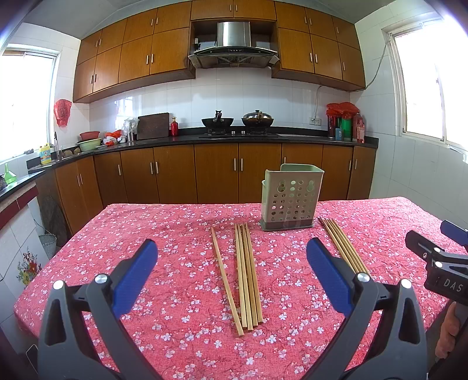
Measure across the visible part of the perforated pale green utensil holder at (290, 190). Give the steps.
Real span: about 15.8 cm
Edge pixels: (290, 229), (293, 163)
Span in pixels = sqrt((293 - 290)^2 + (229 - 163)^2) = 66 px
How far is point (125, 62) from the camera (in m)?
1.336
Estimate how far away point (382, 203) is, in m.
0.525
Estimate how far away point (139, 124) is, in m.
1.884
